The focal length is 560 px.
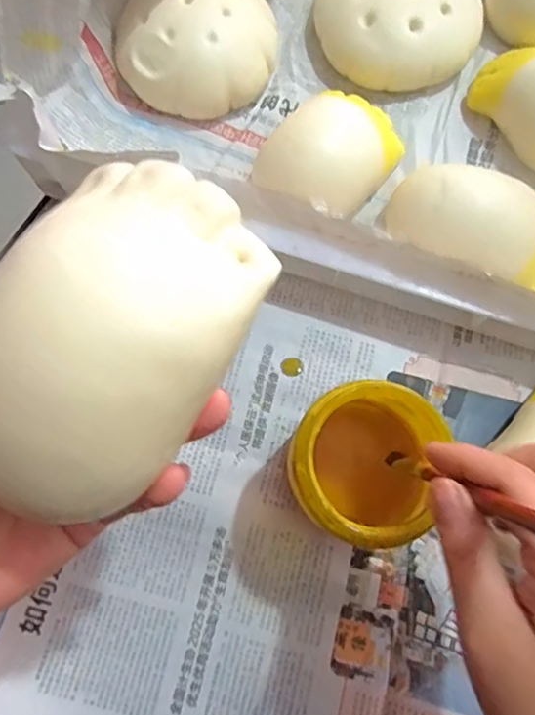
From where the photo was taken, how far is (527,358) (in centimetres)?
39.2

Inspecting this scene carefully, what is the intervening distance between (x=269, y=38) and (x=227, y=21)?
0.04 meters

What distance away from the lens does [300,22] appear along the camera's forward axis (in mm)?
446

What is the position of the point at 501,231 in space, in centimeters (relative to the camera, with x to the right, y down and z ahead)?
(15.0, -8.1, 35.4)

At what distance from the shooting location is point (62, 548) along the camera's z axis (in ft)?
0.70

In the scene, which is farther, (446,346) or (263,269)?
(446,346)

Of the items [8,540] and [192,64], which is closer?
[8,540]

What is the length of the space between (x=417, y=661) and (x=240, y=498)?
142mm

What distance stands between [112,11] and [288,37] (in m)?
0.14

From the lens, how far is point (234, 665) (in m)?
0.35

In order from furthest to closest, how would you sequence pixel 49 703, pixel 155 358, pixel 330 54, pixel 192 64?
pixel 330 54
pixel 192 64
pixel 49 703
pixel 155 358

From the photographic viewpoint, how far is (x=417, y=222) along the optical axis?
1.196 feet

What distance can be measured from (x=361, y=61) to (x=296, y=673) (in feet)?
1.39

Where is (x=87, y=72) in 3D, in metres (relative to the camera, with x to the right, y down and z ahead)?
(-0.133, -0.210, 0.400)

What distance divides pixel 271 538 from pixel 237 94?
31.4cm

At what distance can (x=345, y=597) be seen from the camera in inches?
13.96

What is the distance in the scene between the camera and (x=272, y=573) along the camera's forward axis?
1.180ft

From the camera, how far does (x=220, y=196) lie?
0.561 feet

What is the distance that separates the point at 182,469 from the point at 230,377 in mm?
200

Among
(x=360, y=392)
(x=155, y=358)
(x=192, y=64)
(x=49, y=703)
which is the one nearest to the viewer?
(x=155, y=358)

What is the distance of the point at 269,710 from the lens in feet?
1.14

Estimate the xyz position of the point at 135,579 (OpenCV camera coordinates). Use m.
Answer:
(-0.084, 0.140, 0.365)
